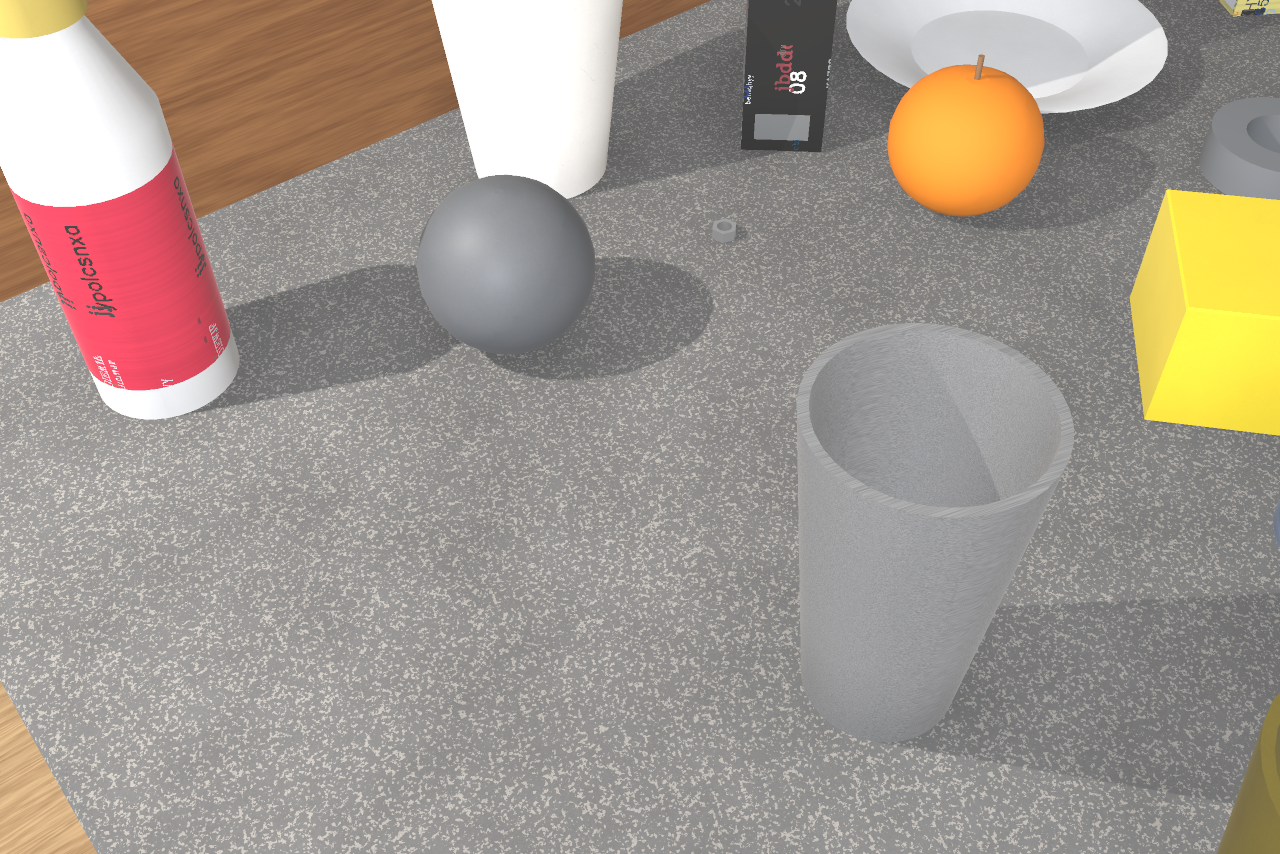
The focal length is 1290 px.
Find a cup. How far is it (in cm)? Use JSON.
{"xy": [901, 559], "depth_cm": 30.6}
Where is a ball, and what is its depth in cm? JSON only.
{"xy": [506, 264], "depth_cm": 45.1}
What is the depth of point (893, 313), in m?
0.513
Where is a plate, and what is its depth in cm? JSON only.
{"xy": [1018, 43], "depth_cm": 65.0}
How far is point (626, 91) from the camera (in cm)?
63.0
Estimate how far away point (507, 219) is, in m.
0.453
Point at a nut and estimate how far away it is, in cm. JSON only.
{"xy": [724, 230], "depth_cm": 55.1}
